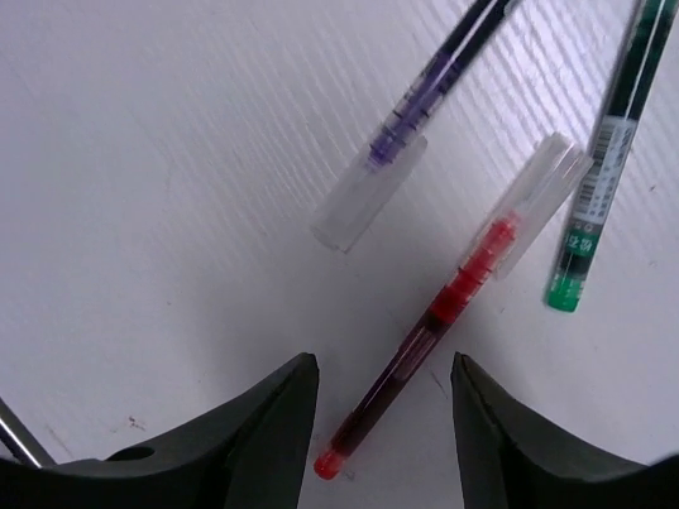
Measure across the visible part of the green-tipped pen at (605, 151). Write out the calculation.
Real size ≈ 1.1 cm
Edges: (590, 146), (626, 158)
Size in the image = √((626 − 590)² + (158 − 146)²) = 38 px
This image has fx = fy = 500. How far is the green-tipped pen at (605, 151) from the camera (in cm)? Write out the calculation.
Depth = focal length × real size / size in the image = 500 × 1.1 / 38 = 14.5 cm
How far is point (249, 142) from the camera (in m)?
0.160
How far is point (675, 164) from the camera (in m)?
0.149
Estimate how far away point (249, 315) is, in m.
0.176
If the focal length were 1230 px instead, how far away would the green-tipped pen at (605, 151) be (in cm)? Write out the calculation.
Depth = focal length × real size / size in the image = 1230 × 1.1 / 38 = 35.6 cm
